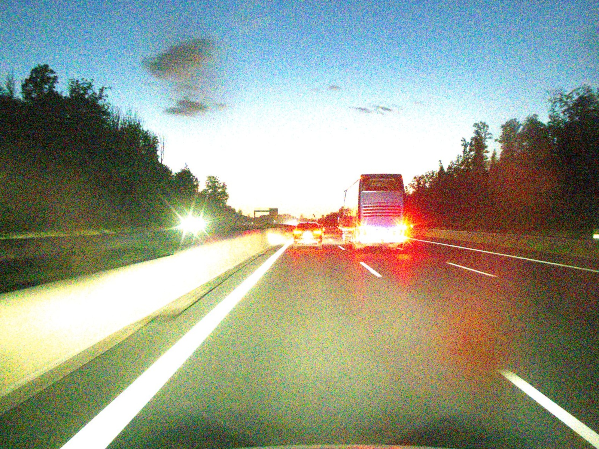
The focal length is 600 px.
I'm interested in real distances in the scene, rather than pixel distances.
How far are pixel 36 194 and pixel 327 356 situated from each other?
6800cm

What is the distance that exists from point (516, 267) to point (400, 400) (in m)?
16.9

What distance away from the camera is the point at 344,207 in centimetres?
4385

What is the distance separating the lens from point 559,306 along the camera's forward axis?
11273mm

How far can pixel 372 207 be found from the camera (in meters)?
31.0

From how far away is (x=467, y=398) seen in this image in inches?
214

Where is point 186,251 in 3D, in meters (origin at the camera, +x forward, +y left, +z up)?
(14.52, 2.69, -0.61)

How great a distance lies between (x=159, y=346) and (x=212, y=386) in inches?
79.3

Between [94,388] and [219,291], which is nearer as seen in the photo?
[94,388]

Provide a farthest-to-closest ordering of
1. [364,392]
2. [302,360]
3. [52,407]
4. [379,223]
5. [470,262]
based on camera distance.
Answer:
[379,223] → [470,262] → [302,360] → [364,392] → [52,407]

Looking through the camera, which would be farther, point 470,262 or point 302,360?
point 470,262

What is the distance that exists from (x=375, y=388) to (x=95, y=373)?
2.80 metres

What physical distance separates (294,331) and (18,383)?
3.95 metres

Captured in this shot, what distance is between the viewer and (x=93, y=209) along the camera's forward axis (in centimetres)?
7867

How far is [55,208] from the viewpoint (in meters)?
67.4

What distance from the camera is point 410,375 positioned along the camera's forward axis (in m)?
6.16

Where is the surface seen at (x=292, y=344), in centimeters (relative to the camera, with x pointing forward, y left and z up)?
(782, 8, -147)

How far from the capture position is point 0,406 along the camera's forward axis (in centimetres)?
514

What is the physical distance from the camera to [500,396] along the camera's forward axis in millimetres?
5494

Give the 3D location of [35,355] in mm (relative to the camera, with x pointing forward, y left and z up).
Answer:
(6161, 2643, -1252)

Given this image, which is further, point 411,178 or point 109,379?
point 411,178

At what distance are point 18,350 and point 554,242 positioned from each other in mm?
31296

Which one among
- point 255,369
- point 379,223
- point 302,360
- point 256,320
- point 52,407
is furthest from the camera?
point 379,223
